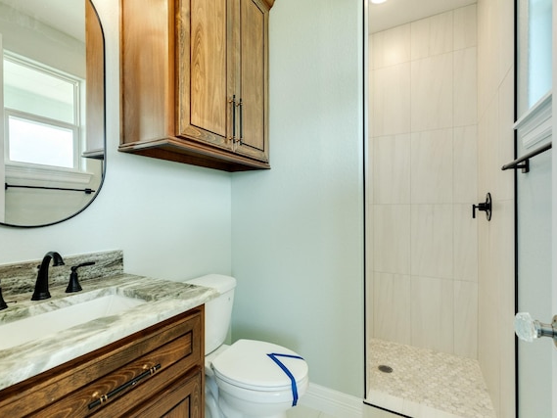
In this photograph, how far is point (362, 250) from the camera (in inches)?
62.1

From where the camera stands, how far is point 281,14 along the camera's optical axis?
177 centimetres

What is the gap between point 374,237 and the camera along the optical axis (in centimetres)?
248

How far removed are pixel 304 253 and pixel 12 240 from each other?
1.33 m

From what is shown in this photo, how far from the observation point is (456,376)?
1954mm

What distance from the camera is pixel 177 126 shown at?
114 centimetres

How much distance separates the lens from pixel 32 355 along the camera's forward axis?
0.55m

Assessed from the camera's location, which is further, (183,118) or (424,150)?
(424,150)

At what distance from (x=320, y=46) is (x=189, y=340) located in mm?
1671

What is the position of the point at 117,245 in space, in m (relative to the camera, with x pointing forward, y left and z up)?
(1.26, 0.73, -0.16)

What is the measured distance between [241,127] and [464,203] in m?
1.77

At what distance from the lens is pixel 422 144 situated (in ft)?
7.53

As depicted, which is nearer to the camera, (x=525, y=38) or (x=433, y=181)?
(x=525, y=38)

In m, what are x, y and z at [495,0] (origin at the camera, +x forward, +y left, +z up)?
(1.55, -1.16, 1.12)

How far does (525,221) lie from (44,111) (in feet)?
6.09

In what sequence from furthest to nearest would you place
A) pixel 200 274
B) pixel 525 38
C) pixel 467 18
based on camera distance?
1. pixel 467 18
2. pixel 200 274
3. pixel 525 38

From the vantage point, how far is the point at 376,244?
2.48m

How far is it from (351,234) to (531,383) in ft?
2.91

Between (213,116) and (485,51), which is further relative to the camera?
(485,51)

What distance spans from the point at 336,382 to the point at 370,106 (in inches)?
84.3

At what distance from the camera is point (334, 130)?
64.4 inches

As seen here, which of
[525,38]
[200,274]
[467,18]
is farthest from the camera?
[467,18]

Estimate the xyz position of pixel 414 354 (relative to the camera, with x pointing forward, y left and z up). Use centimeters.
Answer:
(223, -106, -114)
